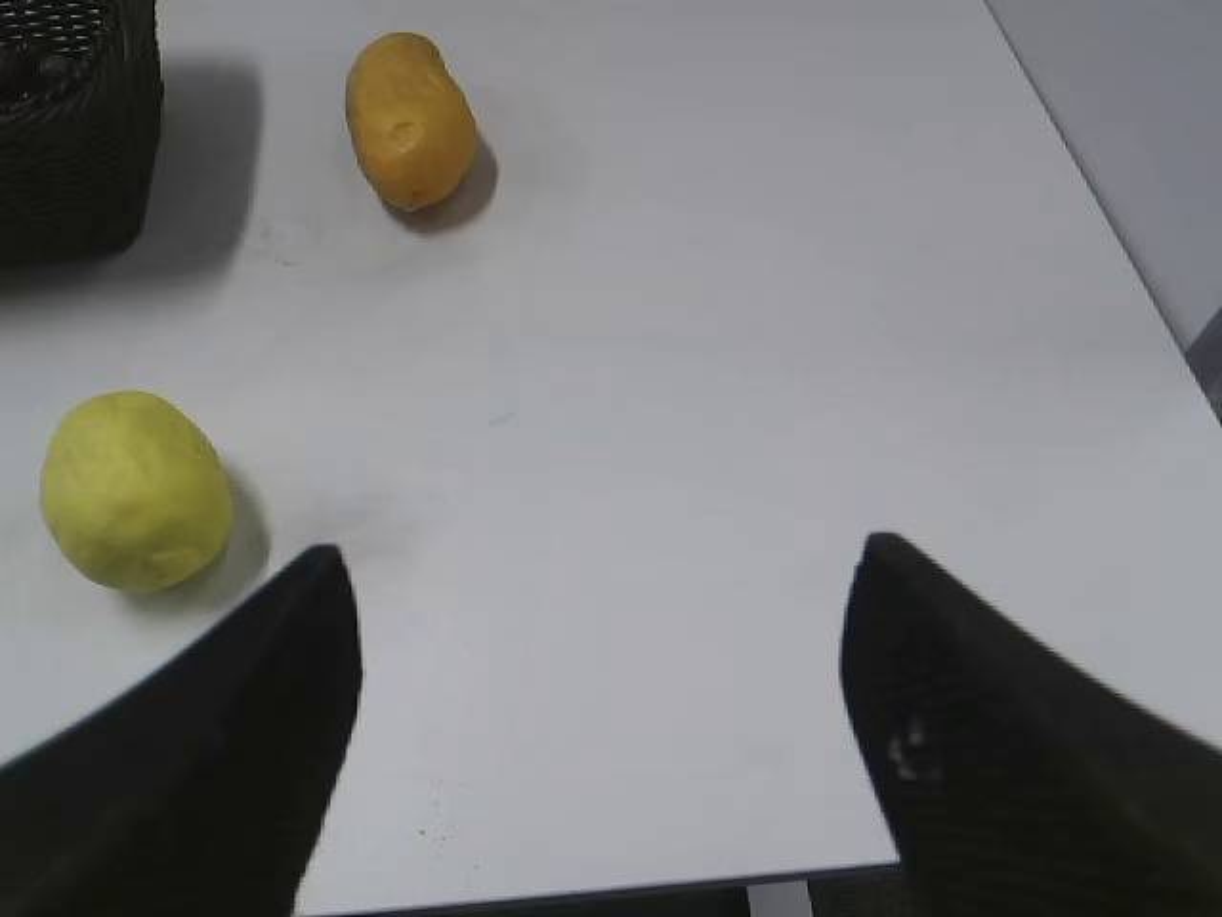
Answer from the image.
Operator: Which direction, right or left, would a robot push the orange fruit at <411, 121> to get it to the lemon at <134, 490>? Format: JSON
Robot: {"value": "left"}
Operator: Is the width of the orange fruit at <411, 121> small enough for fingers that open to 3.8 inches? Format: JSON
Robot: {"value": true}
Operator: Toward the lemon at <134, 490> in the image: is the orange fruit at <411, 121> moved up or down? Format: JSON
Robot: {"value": "down"}
